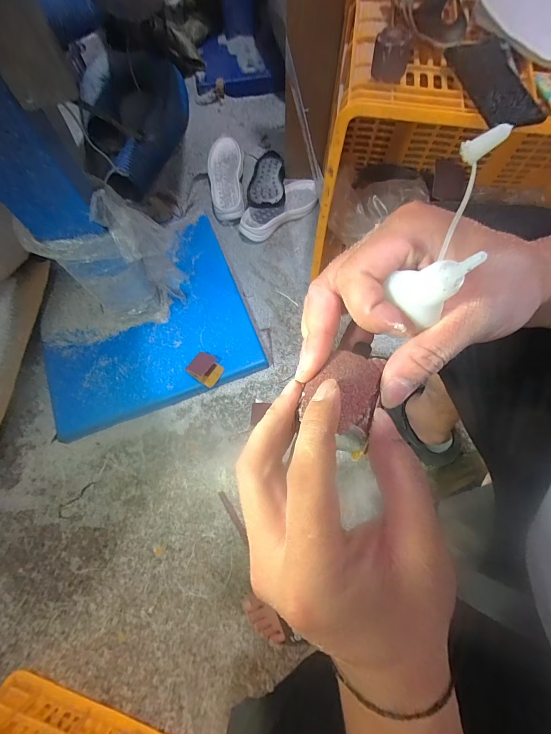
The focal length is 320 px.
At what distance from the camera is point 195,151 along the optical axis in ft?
3.455

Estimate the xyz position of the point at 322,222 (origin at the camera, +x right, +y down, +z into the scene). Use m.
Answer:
(0.093, -0.286, 0.642)

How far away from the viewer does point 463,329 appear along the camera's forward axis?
148mm

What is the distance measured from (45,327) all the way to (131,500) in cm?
47.6

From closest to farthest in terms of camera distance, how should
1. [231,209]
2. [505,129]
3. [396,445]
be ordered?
[505,129]
[396,445]
[231,209]

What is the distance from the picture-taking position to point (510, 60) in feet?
1.522

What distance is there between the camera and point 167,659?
625mm

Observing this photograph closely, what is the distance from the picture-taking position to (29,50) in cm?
34.1

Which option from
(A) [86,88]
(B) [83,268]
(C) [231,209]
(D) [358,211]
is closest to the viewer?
(B) [83,268]

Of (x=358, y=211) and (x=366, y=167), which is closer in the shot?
(x=358, y=211)

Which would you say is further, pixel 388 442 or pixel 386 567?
pixel 388 442

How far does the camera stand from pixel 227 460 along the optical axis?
2.413 ft

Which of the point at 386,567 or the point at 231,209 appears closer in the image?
the point at 386,567

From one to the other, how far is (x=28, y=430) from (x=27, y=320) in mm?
271

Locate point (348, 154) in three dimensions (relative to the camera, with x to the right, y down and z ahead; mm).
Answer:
(202, -585, 893)

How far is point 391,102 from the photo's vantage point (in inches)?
17.35

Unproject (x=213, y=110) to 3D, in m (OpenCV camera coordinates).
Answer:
(-0.211, -0.870, 1.098)

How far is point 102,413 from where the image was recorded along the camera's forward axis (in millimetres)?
742

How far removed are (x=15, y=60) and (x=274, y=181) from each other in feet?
2.282

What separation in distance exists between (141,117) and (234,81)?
34.1 cm

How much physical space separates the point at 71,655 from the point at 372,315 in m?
0.866

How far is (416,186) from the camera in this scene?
2.700 feet

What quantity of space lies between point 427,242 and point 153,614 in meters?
0.810
